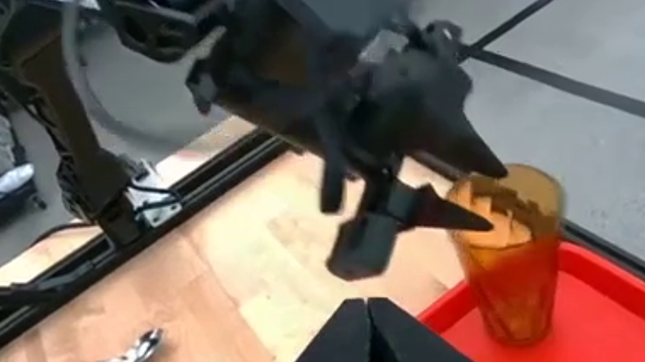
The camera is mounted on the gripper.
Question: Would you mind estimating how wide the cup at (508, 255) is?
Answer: 7.6 cm

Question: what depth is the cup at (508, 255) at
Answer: 41.4 cm

